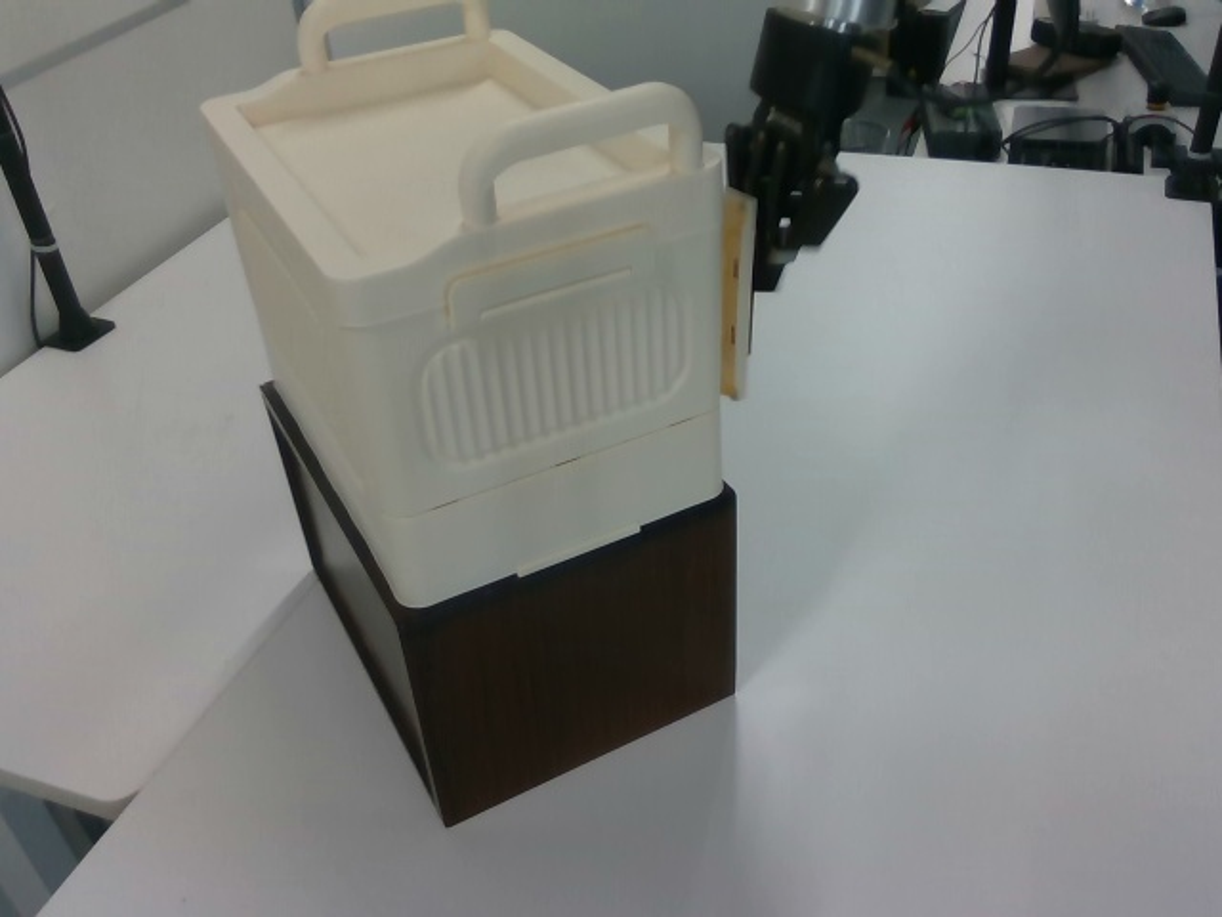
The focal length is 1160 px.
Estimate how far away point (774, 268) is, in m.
0.790
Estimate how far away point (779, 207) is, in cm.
76.7
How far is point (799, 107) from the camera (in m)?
0.726
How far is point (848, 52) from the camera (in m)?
0.730
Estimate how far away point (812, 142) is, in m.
0.735
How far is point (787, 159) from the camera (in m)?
0.754
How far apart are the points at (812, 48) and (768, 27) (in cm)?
3.7
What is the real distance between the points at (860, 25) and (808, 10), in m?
0.037
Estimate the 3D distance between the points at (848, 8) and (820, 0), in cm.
1.8
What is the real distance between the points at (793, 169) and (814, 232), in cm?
4.3
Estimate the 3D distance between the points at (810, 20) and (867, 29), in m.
0.037
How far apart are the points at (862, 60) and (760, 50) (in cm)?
6.5
